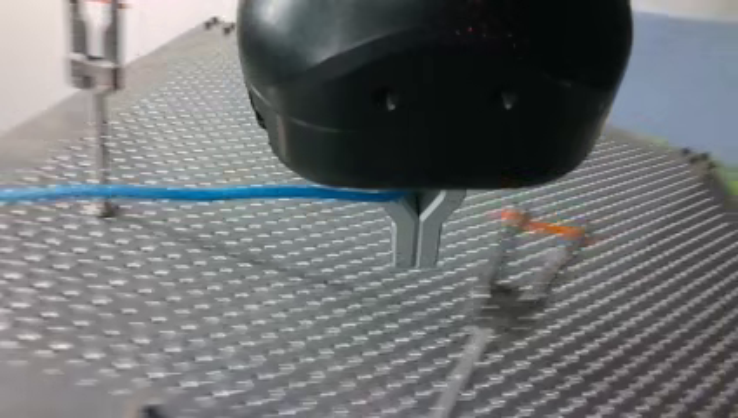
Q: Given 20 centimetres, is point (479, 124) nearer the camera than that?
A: Yes
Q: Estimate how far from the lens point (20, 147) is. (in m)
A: 0.461 metres
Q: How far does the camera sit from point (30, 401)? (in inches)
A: 11.1 inches
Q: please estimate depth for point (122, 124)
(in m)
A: 0.530 metres
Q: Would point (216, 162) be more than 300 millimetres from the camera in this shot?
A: Yes
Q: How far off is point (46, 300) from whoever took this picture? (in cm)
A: 33.9 centimetres
